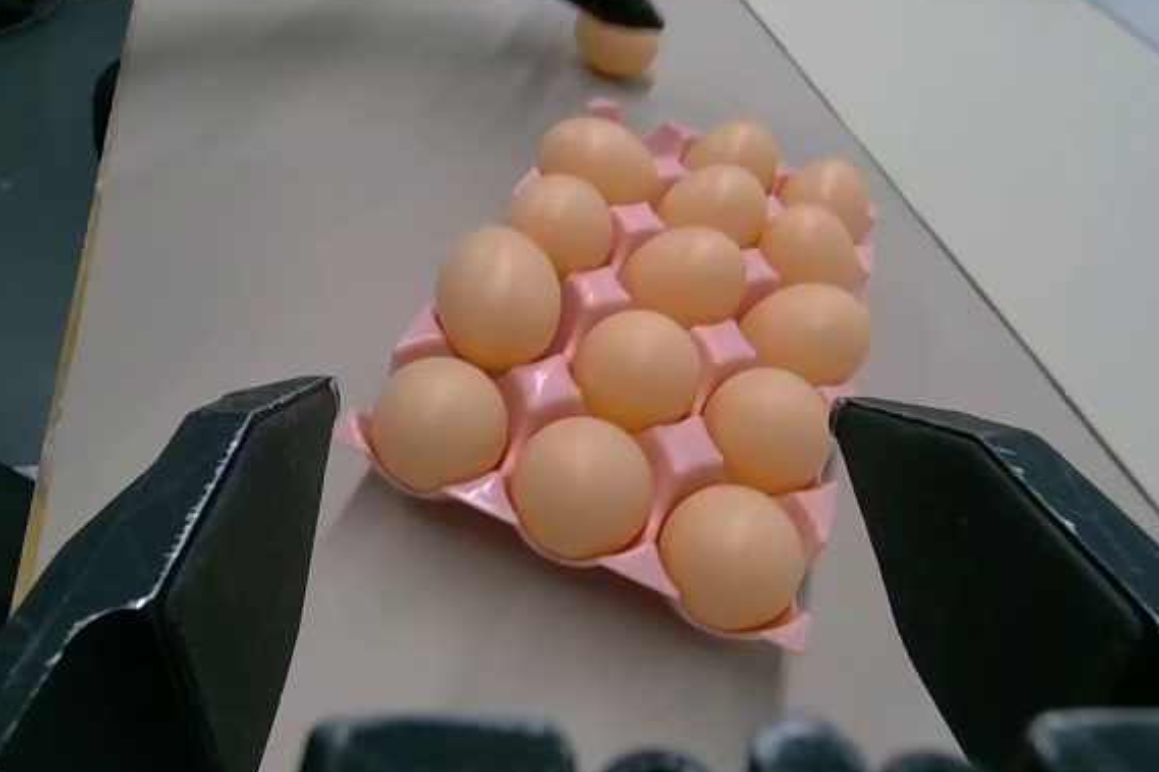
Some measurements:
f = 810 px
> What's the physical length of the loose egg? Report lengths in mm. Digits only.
43
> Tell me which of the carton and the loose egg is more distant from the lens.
loose egg
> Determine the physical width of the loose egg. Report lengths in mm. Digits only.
25
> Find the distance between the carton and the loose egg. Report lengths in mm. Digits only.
323
